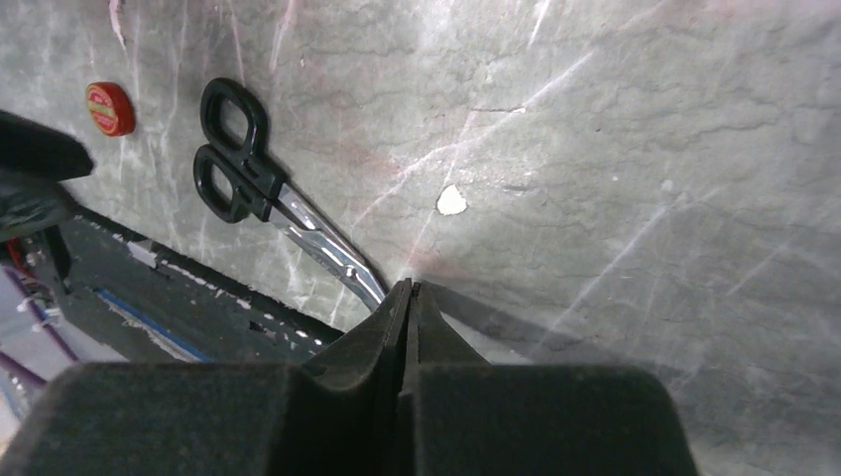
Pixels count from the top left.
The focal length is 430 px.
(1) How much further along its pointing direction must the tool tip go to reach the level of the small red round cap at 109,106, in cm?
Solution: 9.6 cm or so.
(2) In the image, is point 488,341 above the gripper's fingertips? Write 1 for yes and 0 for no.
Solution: 0.
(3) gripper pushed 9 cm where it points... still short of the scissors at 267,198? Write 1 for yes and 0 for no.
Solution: 0
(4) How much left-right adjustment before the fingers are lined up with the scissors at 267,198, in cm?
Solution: Should be 5.9 cm left.
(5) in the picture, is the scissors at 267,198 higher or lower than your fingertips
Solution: In the picture, the scissors at 267,198 appears higher than the fingertips.
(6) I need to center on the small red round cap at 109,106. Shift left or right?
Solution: Easy: left.
